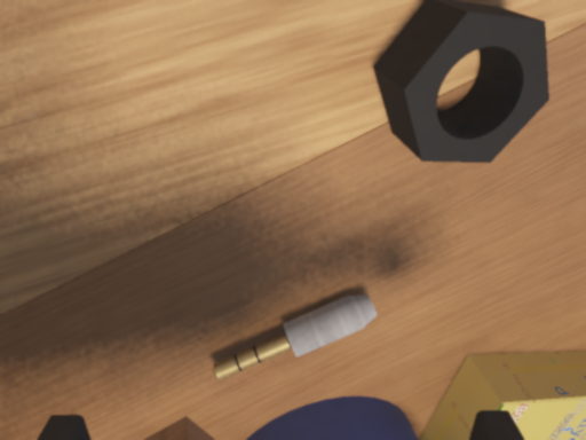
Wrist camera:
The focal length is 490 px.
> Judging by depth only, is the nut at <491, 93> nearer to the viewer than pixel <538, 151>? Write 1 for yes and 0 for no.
1
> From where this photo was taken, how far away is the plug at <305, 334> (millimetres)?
roughly 173mm
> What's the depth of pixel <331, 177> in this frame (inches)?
roughly 6.0in
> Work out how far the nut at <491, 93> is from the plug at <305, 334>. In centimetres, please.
roughly 9.9cm
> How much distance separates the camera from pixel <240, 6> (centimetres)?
roughly 12.0cm
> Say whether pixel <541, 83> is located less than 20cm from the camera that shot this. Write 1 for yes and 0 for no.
1
